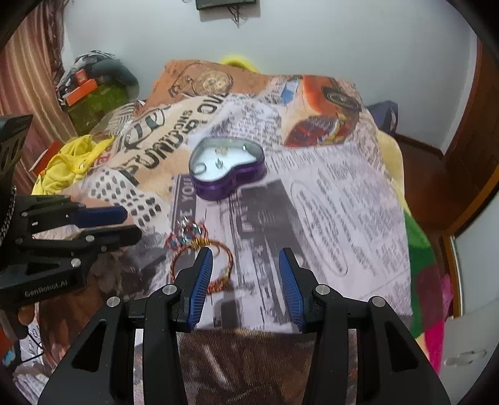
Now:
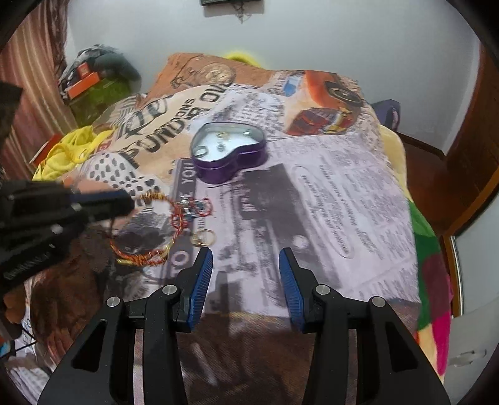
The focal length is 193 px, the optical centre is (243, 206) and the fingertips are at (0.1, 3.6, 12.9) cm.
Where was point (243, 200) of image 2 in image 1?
[242, 219]
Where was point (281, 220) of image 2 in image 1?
[279, 239]
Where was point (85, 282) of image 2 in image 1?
[94, 301]
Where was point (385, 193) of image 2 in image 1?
[382, 206]
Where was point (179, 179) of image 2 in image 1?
[179, 196]
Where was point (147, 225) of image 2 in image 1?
[150, 245]
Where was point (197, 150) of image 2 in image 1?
[196, 166]
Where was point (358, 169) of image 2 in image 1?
[355, 183]
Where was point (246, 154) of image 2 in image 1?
[244, 171]
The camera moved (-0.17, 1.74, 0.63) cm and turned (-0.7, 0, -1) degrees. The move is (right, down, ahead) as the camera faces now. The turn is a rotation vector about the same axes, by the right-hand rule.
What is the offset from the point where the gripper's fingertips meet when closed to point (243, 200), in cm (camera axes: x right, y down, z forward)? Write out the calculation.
Match in image 1: (242, 219)
Lens distortion: small
Corrected for the turn = (242, 219) rotated by (0.7, 0, 1) degrees = (242, 217)
Shift in y = 217 - 200 = 17 px
Pixels from centre = 217 - 206 = 11 px
Depth = (focal length * move down - pixels from centre * move ahead) / shift = (193 * 1.74 - 11 * 0.63) / 17 = (335.82 - 6.93) / 17 = 328.89 / 17 = 19.3 cm
Right of the camera = (x - centre x) * depth / focal length = (243 - 243) * 19.3 / 193 = 0.0 cm
Down from the camera = (y - centre y) * depth / focal length = (200 - 206) * 19.3 / 193 = -0.6 cm
From the fingertips = (right, down, depth) - fingertips = (0.0, -0.6, 19.3) - (0.1, 3.6, 12.9) = (-0.1, -4.2, 6.4) cm
If I closed now, would that point be between the fingertips? no
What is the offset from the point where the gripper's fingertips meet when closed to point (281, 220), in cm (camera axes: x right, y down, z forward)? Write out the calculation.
Match in image 1: (279, 239)
Lens distortion: small
Corrected for the turn = (279, 239) rotated by (0.7, 0, 1) degrees = (278, 237)
Shift in y = 237 - 220 = 17 px
Pixels from centre = 237 - 206 = 31 px
Depth = (focal length * move down - pixels from centre * move ahead) / shift = (193 * 1.74 - 31 * 0.63) / 17 = (335.82 - 19.53) / 17 = 316.29 / 17 = 18.6 cm
Right of the camera = (x - centre x) * depth / focal length = (281 - 243) * 18.6 / 193 = 3.7 cm
Down from the camera = (y - centre y) * depth / focal length = (220 - 206) * 18.6 / 193 = 1.3 cm
From the fingertips = (right, down, depth) - fingertips = (3.7, 1.3, 18.6) - (0.1, 3.6, 12.9) = (3.6, -2.3, 5.7) cm
If I closed now, would that point be between the fingertips? no
